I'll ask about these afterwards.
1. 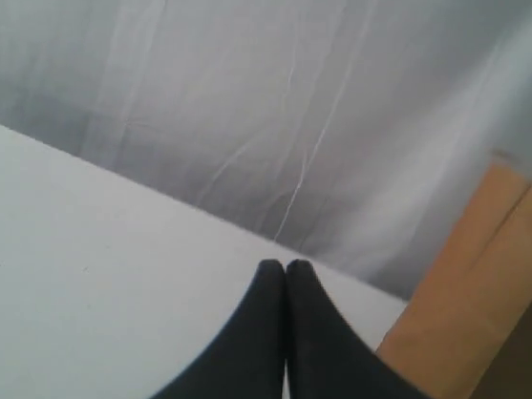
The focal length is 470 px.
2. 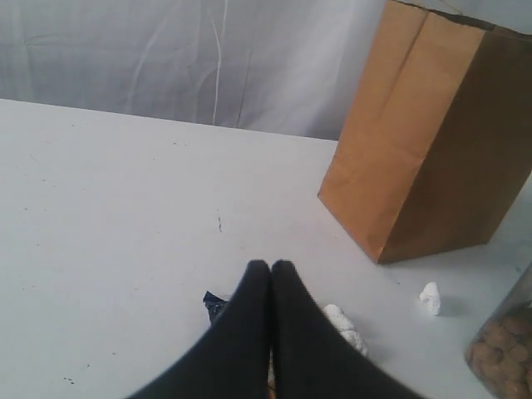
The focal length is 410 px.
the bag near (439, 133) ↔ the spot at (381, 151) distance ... 7.1cm.
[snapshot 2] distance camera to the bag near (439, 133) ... 41.1cm.
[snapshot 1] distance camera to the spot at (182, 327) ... 49.8cm.
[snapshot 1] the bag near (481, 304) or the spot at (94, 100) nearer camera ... The bag near (481, 304).
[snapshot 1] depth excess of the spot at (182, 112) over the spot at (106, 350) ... 38.6cm.
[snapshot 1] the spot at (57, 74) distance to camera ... 80.4cm.
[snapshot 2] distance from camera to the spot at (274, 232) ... 51.0cm.
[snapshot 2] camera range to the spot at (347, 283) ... 46.1cm.
